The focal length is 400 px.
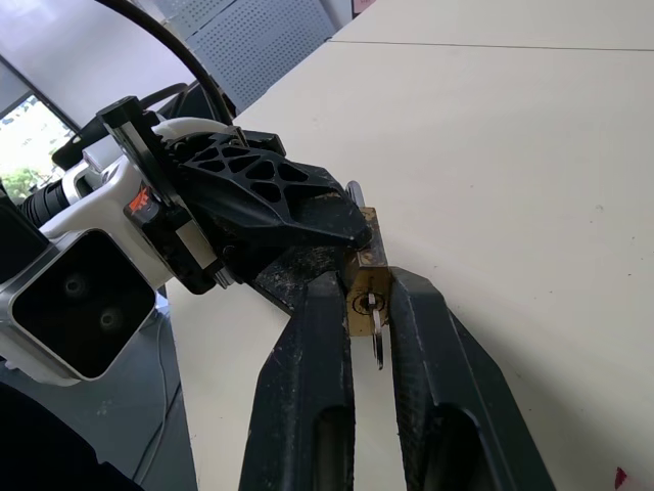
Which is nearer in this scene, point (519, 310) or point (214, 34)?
point (519, 310)

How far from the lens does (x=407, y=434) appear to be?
69 millimetres

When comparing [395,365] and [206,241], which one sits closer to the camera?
[395,365]

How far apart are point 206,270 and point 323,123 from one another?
318 millimetres

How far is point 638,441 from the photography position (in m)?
0.13

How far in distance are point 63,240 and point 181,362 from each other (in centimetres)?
17.7

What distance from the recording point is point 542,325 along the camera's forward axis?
174 millimetres

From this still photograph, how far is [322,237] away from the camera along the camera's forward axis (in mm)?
105

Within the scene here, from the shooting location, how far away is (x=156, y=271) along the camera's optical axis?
0.16m

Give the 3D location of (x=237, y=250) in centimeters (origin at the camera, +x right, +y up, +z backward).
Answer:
(-3.3, -0.2, -15.5)

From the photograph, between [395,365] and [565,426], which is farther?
[565,426]

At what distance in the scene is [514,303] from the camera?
0.19 m

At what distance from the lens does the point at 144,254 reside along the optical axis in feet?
0.52

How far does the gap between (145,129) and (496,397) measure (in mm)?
120

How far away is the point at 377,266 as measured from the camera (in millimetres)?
94

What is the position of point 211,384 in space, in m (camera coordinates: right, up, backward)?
(-0.073, -0.090, -0.259)

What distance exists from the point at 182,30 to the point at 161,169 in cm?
106.8
